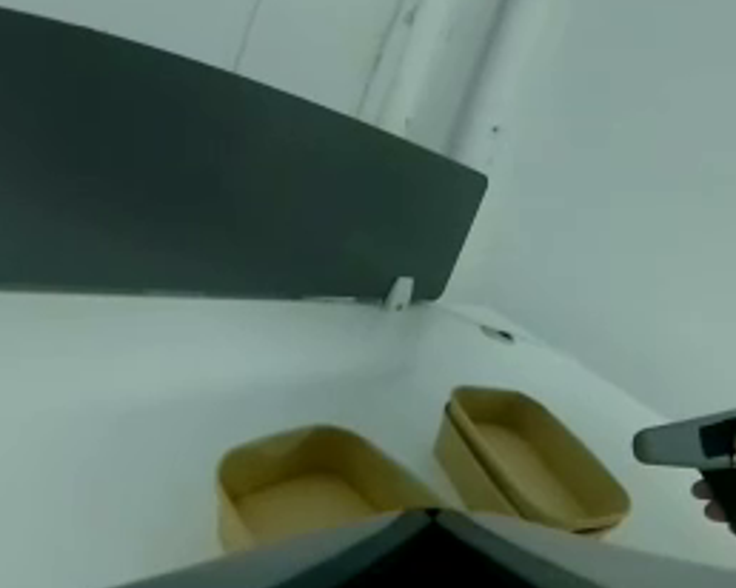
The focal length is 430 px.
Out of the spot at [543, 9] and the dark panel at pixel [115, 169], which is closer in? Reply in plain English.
The dark panel at pixel [115, 169], I think.
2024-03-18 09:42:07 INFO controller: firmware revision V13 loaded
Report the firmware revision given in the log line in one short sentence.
The firmware revision is V13.
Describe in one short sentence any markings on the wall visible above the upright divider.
The wall has thin, dark lines running down it.
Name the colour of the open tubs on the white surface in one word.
Yellow
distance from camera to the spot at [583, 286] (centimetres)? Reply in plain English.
About 75.7 cm from the camera.
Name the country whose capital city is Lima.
Peru, in South America
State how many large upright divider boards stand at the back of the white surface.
Just one
